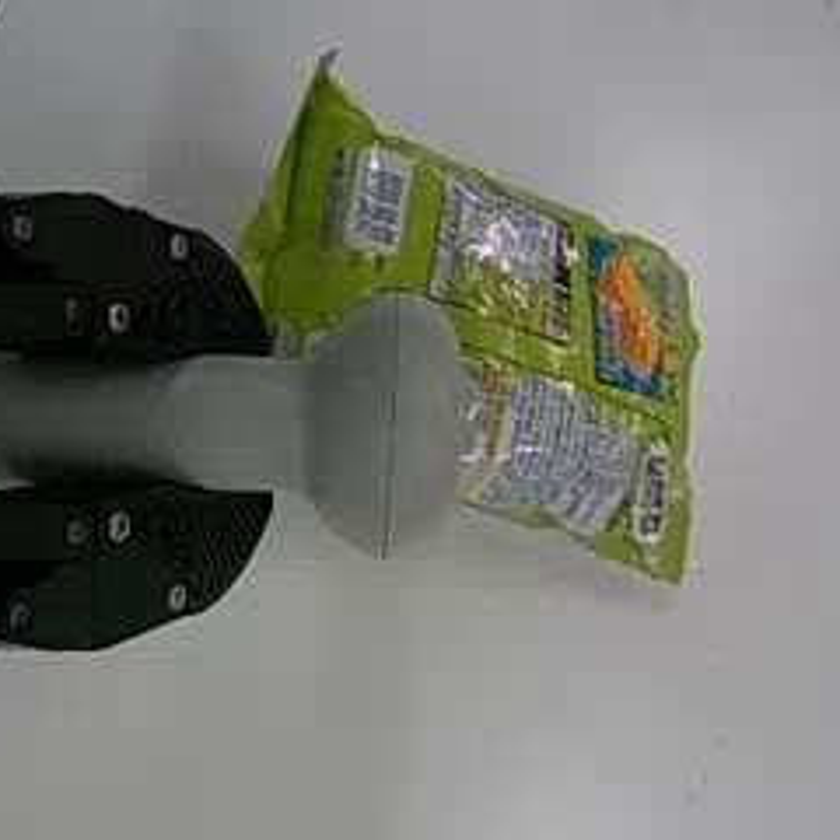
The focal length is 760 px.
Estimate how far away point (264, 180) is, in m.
0.315
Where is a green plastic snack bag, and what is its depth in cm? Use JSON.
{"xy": [379, 218], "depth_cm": 27.5}
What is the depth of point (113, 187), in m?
0.283
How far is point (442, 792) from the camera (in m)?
0.310
